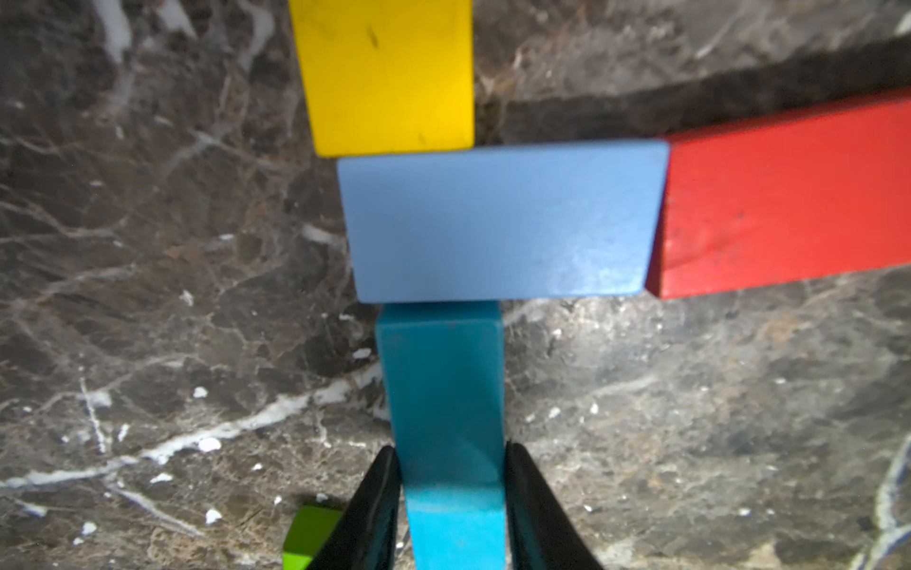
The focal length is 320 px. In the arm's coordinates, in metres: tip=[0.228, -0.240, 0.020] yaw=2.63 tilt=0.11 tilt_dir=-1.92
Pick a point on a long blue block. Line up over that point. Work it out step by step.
Long blue block: pixel (443, 394)
Spot straight below the gripper: (448, 457)
Error right in the picture ≈ 0.000 m
Error up in the picture ≈ 0.029 m
Picture right, in the arm's axes = (cos(yaw), sin(yaw)) = (cos(2.63), sin(2.63)) = (-0.872, 0.490)
Picture up, in the arm's axes = (-sin(yaw), cos(yaw)) = (-0.490, -0.872)
Move = error right × picture right + error up × picture up = 0.000 × (-0.872, 0.490) + 0.029 × (-0.490, -0.872) = (-0.014, -0.025) m
Goal = tip + move = (0.228, -0.240) + (-0.014, -0.025) = (0.214, -0.265) m
Length of the move = √((-0.014)² + (-0.025)²) = 0.029 m
Lined up before moving (within 0.02 m)? 0.029 ≥ 0.02, so no
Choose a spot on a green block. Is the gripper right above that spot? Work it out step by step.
Green block: pixel (311, 532)
Spot straight below the gripper: (448, 457)
Error right in the picture ≈ -0.046 m
Error up in the picture ≈ -0.031 m
Picture right, in the arm's axes = (cos(yaw), sin(yaw)) = (cos(2.63), sin(2.63)) = (-0.872, 0.490)
Picture up, in the arm's axes = (-sin(yaw), cos(yaw)) = (-0.490, -0.872)
Move = error right × picture right + error up × picture up = -0.046 × (-0.872, 0.490) + (-0.031) × (-0.490, -0.872) = (0.055, 0.004) m
Goal = tip + move = (0.228, -0.240) + (0.055, 0.004) = (0.283, -0.236) m
Length of the move = √(0.055² + 0.004²) = 0.055 m
Lined up (within 0.02 m)? 0.055 ≥ 0.02, so no
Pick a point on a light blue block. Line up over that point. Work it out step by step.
Light blue block: pixel (497, 222)
Spot straight below the gripper: (448, 457)
Error right in the picture ≈ 0.010 m
Error up in the picture ≈ 0.069 m
Picture right, in the arm's axes = (cos(yaw), sin(yaw)) = (cos(2.63), sin(2.63)) = (-0.872, 0.490)
Picture up, in the arm's axes = (-sin(yaw), cos(yaw)) = (-0.490, -0.872)
Move = error right × picture right + error up × picture up = 0.010 × (-0.872, 0.490) + 0.069 × (-0.490, -0.872) = (-0.043, -0.055) m
Goal = tip + move = (0.228, -0.240) + (-0.043, -0.055) = (0.185, -0.295) m
Length of the move = √((-0.043)² + (-0.055)²) = 0.070 m
Lined up before moving (within 0.02 m)? 0.070 ≥ 0.02, so no
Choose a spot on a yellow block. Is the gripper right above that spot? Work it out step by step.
Yellow block: pixel (390, 73)
Spot straight below the gripper: (448, 457)
Error right in the picture ≈ -0.009 m
Error up in the picture ≈ 0.091 m
Picture right, in the arm's axes = (cos(yaw), sin(yaw)) = (cos(2.63), sin(2.63)) = (-0.872, 0.490)
Picture up, in the arm's axes = (-sin(yaw), cos(yaw)) = (-0.490, -0.872)
Move = error right × picture right + error up × picture up = -0.009 × (-0.872, 0.490) + 0.091 × (-0.490, -0.872) = (-0.037, -0.084) m
Goal = tip + move = (0.228, -0.240) + (-0.037, -0.084) = (0.191, -0.324) m
Length of the move = √((-0.037)² + (-0.084)²) = 0.092 m
Lined up (within 0.02 m)? 0.092 ≥ 0.02, so no
